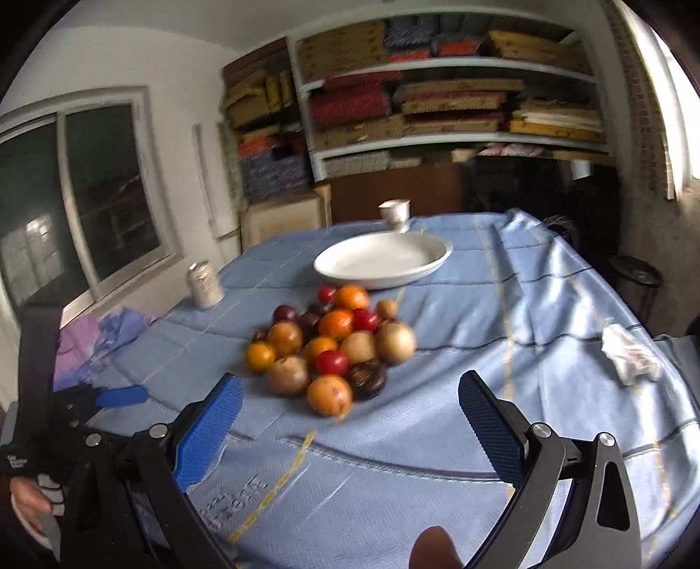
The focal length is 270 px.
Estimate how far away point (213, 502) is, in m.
0.139
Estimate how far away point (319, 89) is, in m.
1.287
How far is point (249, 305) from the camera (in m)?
0.489
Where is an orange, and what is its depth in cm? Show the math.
Pixel: (329, 395)
Edges: (306, 396), (351, 396)
Size in the image = 351 - 306 = 45 px
Actual size ≈ 4.1 cm
Distance from the camera = focal length · actual size / size in the image = 270 · 4.1 / 45 = 24.6 cm
